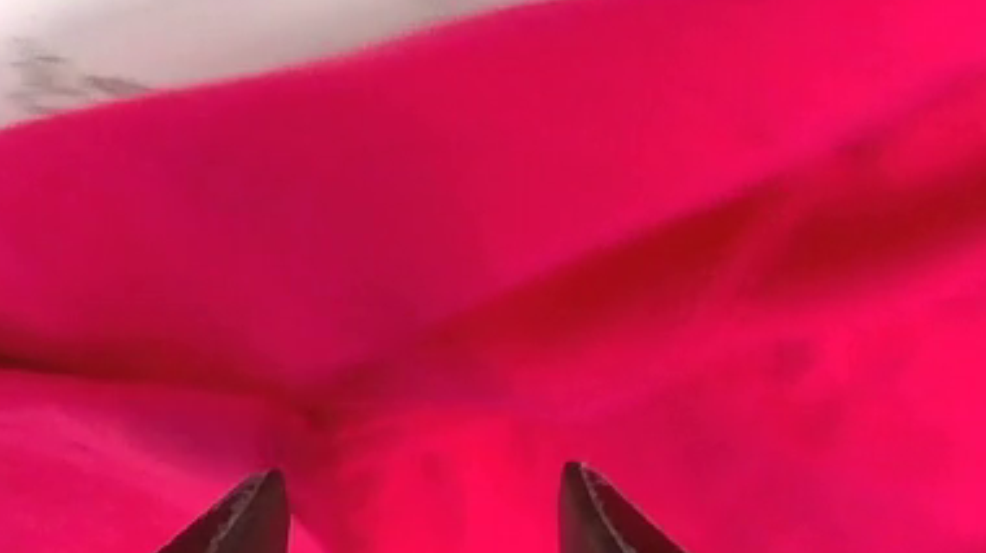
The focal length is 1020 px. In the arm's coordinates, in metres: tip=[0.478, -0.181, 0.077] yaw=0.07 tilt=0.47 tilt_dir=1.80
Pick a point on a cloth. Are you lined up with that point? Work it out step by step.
Cloth: at (834, 229)
Going straight down, the gripper lands at: (442, 348)
Offset right in the image ≈ 0.071 m
Offset up in the image ≈ 0.024 m
Image right, in the arm's axes = (cos(yaw), sin(yaw)) = (cos(0.07), sin(0.07)) = (0.998, 0.070)
Image up, in the arm's axes = (-sin(yaw), cos(yaw)) = (-0.070, 0.998)
Move = offset right × image right + offset up × image up = 0.071 × (0.998, 0.070) + 0.024 × (-0.070, 0.998) = (0.069, 0.029) m
New position = tip + move = (0.478, -0.181) + (0.069, 0.029) = (0.547, -0.152) m
Length of the move = √(0.069² + 0.029²) = 0.075 m
Lined up (within 0.02 m)? 0.075 ≥ 0.02, so no
